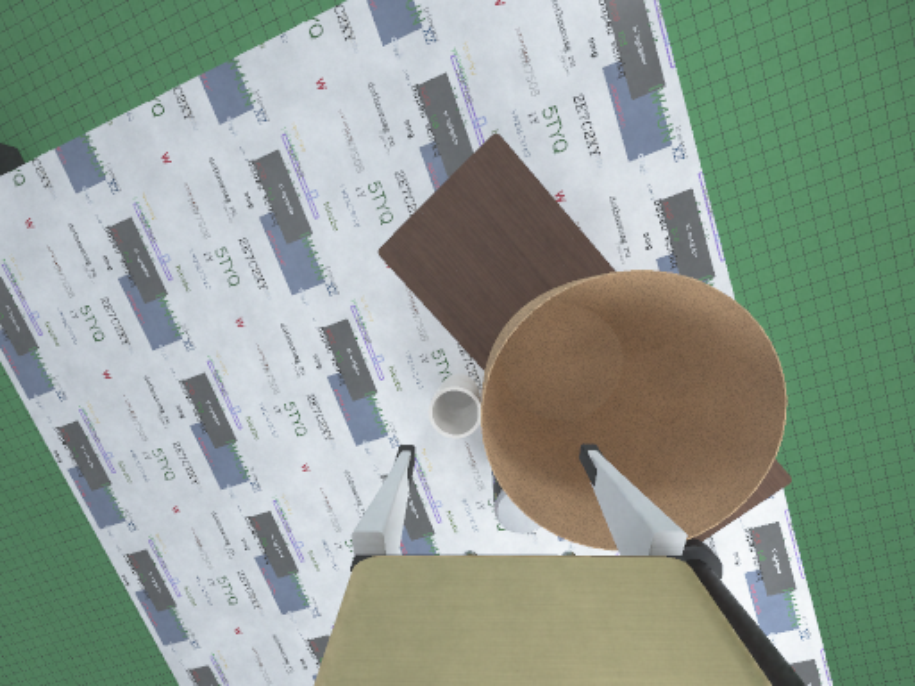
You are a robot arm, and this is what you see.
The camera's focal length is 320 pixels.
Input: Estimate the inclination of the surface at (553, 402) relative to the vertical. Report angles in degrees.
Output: 90
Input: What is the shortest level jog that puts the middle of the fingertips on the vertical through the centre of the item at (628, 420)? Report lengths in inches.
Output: 4.5
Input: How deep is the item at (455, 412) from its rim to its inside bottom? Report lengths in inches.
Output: 3.3
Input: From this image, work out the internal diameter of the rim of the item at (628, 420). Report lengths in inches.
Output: 9.5
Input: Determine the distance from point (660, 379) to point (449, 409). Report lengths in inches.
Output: 11.3
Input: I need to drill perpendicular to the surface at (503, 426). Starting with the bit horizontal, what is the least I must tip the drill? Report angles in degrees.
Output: 10
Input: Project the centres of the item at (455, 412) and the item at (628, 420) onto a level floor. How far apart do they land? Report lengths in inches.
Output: 6.3
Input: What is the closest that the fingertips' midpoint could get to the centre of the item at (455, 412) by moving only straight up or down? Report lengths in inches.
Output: 2.9
